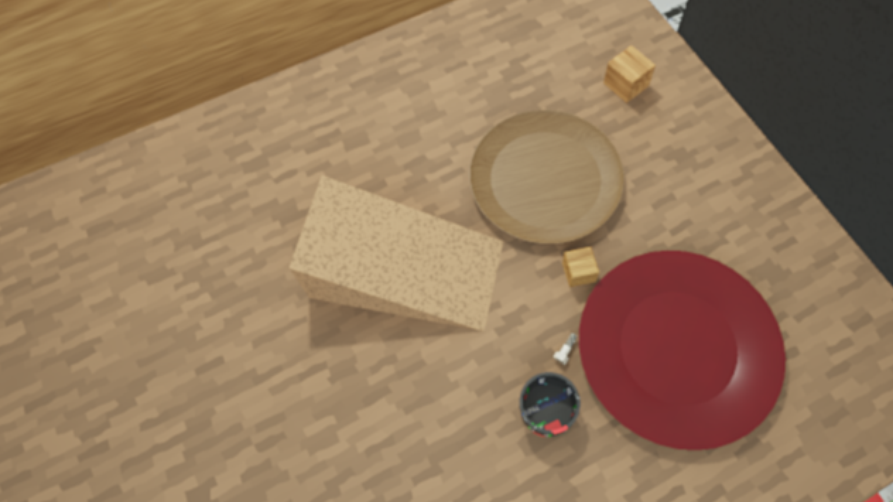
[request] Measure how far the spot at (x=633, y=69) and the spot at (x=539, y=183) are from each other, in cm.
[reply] 18.7
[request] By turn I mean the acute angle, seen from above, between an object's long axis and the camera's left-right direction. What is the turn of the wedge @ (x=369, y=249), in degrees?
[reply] 13
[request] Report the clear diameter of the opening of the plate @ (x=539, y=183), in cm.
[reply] 18.2
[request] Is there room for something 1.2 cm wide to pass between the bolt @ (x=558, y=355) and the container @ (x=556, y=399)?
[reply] Yes.
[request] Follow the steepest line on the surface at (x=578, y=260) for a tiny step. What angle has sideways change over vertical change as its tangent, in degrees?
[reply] 90
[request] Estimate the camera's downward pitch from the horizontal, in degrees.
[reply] 65
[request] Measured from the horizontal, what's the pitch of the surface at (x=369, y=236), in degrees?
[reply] 23
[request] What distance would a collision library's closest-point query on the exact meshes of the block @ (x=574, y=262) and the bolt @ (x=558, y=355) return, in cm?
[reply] 5.5
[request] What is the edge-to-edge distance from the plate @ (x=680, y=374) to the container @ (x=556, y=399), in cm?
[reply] 1.9
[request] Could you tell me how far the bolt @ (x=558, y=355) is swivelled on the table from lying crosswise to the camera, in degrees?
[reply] 57
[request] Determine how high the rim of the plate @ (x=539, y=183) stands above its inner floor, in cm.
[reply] 1.2
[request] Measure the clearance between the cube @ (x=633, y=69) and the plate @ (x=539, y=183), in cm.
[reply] 6.4
